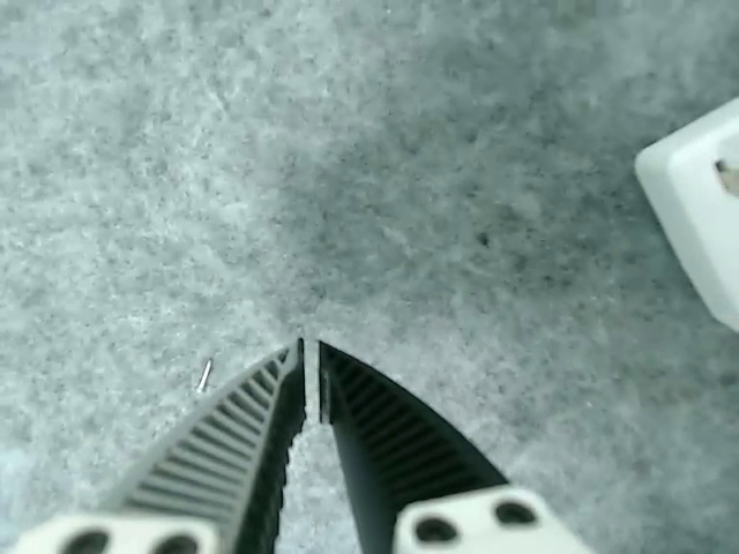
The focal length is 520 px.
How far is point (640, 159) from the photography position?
118 mm

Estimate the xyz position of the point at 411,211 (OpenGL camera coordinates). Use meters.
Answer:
(0.011, 0.014, -0.129)

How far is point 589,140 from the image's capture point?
4.73 inches

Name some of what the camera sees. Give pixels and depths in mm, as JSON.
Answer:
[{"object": "grey counter", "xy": [173, 139], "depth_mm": 131}, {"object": "white block", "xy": [699, 219], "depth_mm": 109}]

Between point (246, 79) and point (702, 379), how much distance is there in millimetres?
136

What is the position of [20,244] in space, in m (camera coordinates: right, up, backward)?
(-0.096, 0.007, -0.143)

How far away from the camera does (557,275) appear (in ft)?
0.42

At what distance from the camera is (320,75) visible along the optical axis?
123 mm

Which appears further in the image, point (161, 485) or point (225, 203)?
point (225, 203)

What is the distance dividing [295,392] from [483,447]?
0.06 m

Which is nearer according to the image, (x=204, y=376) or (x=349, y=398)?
(x=349, y=398)

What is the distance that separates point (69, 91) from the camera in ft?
0.43

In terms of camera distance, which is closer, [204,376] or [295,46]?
[295,46]

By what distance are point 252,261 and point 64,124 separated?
59 mm

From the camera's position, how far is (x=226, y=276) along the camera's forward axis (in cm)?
13.9

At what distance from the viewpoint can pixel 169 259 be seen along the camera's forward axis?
14.0 centimetres

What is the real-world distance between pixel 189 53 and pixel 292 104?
0.03 m

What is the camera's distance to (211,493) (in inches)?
3.10
